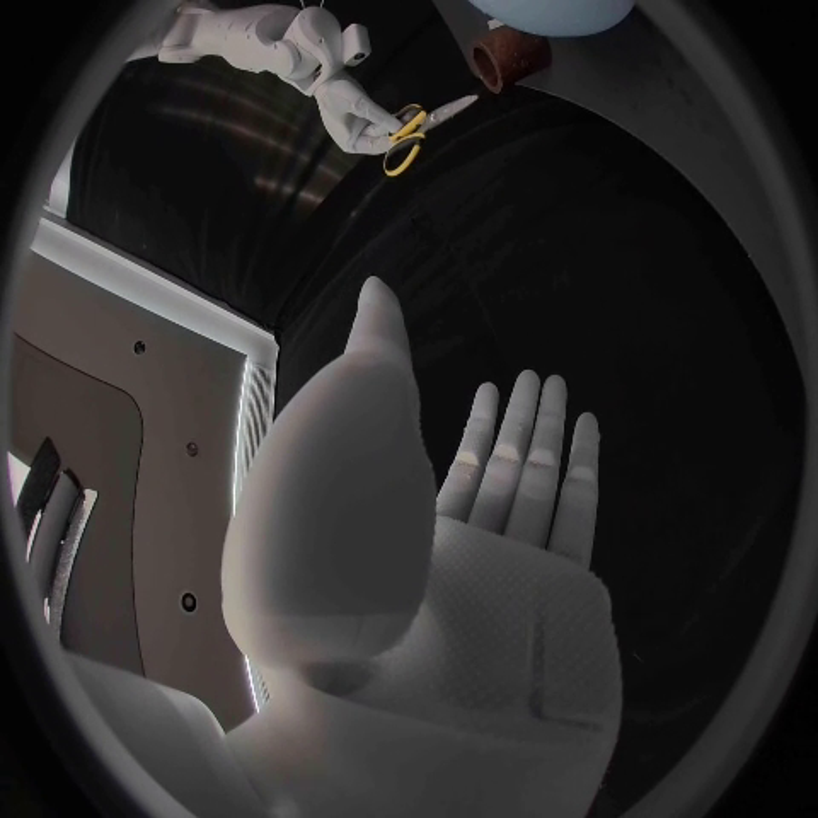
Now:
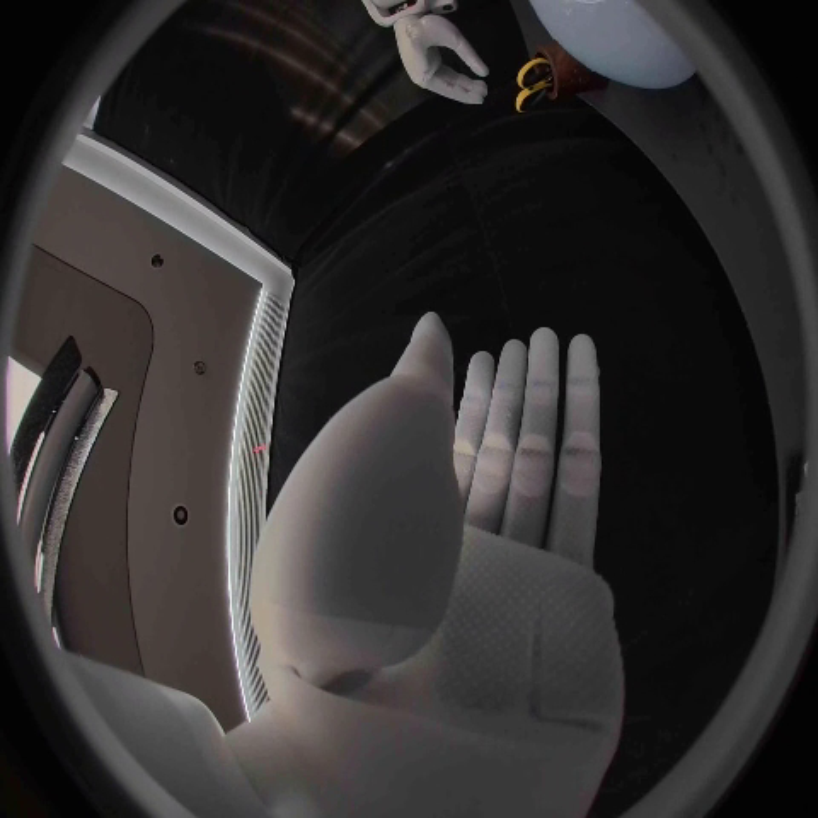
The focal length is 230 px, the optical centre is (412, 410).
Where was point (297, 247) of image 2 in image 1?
[277, 313]
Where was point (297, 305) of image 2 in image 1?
[283, 371]
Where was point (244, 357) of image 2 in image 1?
[236, 432]
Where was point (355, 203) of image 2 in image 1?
[326, 258]
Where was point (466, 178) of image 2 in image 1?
[429, 206]
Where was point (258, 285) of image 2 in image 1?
[242, 357]
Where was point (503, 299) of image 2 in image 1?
[485, 317]
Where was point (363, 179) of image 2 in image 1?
[331, 233]
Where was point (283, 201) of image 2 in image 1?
[257, 270]
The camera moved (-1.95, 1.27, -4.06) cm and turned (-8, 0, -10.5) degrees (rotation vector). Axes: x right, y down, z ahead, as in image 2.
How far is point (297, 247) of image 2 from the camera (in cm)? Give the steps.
Same point in image 1: (277, 313)
Lens distortion: too large to triangulate
Depth by eye ≈ 141.1 cm
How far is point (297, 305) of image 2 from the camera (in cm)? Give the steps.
Same point in image 1: (283, 371)
Lens distortion: too large to triangulate
Depth by eye ≈ 142.2 cm
